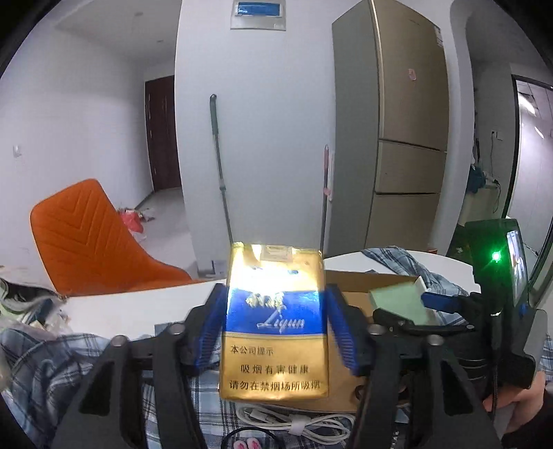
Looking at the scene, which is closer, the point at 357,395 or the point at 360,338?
the point at 360,338

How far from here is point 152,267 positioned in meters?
0.734

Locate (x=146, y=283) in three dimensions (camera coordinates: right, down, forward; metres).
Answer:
(-0.519, 0.200, 0.714)

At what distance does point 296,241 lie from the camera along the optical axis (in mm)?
1498

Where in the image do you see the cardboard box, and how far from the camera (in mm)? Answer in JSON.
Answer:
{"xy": [366, 282], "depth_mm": 281}

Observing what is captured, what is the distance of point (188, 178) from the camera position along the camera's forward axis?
3.769 ft

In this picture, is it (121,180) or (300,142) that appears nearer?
(300,142)

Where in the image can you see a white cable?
(294,423)

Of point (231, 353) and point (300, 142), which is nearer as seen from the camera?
point (231, 353)

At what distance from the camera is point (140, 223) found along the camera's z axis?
81.22 inches

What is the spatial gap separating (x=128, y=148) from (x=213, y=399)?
347.5 centimetres

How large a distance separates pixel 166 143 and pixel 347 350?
4.072 m

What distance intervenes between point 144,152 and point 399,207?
153.32 inches

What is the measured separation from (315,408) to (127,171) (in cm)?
338.5

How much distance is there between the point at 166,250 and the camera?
1.838 m

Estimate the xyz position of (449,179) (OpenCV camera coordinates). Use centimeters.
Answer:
(117.2, -36.3, 105.5)

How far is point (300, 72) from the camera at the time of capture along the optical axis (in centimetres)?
98.7

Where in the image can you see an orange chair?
[86, 249]

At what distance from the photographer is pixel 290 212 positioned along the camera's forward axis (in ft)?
4.544

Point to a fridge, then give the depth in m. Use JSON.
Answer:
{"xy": [391, 138], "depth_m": 0.770}

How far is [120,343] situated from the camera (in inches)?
2.35
